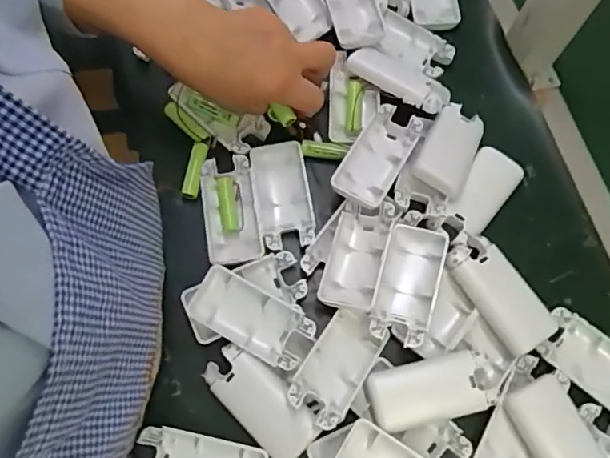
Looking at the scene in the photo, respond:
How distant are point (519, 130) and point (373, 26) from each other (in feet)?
0.536

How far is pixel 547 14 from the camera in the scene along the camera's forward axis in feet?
1.488

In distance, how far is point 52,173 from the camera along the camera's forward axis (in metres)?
0.269

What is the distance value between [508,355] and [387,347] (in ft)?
0.307

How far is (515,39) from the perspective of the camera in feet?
1.622

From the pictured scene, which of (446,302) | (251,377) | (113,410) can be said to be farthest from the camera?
(446,302)

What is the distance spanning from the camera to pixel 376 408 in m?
0.391

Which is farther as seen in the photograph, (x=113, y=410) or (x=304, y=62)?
(x=304, y=62)

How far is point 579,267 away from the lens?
1.466ft

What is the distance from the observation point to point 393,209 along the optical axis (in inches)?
17.08

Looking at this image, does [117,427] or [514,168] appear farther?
[514,168]

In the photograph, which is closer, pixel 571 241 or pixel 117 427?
pixel 117 427

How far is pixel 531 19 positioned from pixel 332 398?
0.366 metres

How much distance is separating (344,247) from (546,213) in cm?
18.1

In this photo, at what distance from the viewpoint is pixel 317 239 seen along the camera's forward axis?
0.437 meters

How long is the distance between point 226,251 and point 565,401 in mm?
286

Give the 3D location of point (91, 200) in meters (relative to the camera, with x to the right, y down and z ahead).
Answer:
(-0.121, -0.016, 0.301)

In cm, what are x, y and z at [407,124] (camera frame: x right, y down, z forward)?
(8.8, -9.0, 45.8)

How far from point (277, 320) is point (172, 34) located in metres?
0.227

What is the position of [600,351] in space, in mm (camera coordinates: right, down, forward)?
(233, 97, 418)

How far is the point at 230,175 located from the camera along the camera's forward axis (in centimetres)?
45.7

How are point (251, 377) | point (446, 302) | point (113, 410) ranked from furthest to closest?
1. point (446, 302)
2. point (251, 377)
3. point (113, 410)

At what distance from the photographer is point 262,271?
1.441 ft
